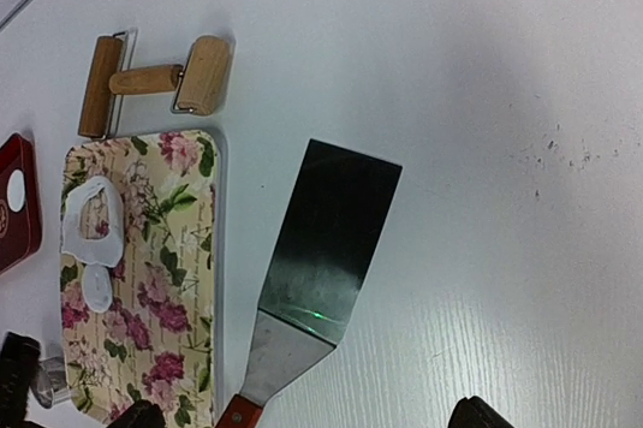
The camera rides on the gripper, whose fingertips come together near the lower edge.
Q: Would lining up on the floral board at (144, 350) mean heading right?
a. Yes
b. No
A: b
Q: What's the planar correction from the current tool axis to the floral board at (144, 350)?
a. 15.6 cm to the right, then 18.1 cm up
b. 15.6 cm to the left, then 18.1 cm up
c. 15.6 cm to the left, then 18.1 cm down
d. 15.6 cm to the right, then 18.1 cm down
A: c
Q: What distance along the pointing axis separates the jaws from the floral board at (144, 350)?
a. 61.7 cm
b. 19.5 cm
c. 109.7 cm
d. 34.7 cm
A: b
